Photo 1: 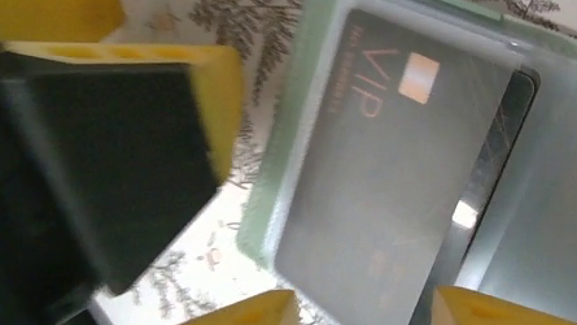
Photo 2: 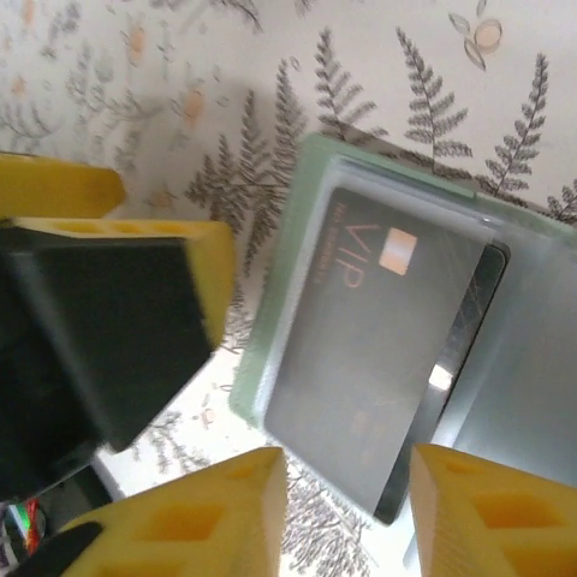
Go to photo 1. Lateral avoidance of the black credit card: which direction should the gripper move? Left.
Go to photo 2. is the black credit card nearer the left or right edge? Right.
